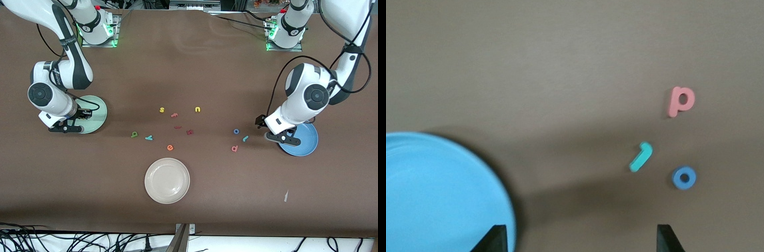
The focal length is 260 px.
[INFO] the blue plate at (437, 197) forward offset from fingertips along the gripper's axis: 10.5 cm
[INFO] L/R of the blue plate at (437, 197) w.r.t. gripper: left
